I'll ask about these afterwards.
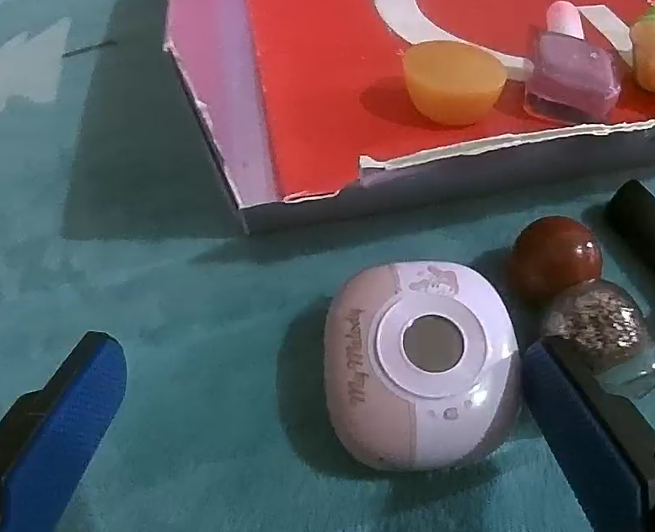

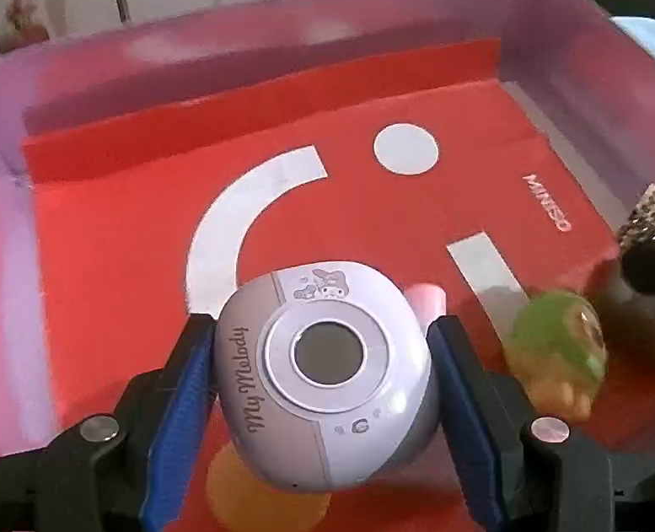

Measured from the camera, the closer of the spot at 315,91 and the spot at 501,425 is the spot at 501,425.
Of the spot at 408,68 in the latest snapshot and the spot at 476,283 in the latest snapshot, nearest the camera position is the spot at 476,283 in the latest snapshot.
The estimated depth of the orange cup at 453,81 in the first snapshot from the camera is 0.16 metres.
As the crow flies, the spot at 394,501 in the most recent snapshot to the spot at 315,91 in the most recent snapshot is 0.18 metres.
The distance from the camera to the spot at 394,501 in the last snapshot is 0.16 metres.
